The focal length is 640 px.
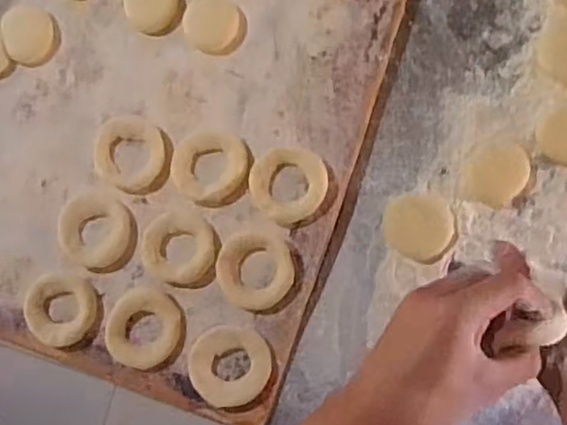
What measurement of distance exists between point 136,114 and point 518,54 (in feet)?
1.097

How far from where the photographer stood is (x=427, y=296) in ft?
1.199

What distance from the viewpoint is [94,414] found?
1.520 metres

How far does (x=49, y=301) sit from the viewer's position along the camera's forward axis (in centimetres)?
57.5

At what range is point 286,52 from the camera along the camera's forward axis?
22.65 inches

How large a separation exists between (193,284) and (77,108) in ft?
0.663

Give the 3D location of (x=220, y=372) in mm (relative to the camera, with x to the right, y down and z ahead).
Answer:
(-53, 137, 528)

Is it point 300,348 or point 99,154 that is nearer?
point 300,348

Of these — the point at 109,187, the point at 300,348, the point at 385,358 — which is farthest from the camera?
the point at 109,187

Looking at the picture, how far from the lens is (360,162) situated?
21.86 inches

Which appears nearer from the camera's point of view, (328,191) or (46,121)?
(328,191)

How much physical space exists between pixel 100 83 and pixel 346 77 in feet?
0.738

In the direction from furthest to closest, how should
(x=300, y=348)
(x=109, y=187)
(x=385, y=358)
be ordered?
(x=109, y=187) → (x=300, y=348) → (x=385, y=358)

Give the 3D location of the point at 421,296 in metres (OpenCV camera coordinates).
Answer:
(0.081, 0.049, 0.368)

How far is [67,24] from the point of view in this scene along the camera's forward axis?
0.618m

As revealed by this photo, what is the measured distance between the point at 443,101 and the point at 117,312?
0.334 metres

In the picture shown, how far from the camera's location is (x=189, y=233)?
55.4 cm

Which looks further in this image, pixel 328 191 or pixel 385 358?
pixel 328 191

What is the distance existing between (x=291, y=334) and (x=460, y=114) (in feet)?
0.767

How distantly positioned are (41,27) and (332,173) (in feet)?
1.013

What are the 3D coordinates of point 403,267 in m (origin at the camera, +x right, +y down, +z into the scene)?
(0.101, 0.047, 0.530)

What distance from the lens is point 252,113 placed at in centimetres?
56.9

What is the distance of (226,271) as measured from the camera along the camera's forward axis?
1.780 feet
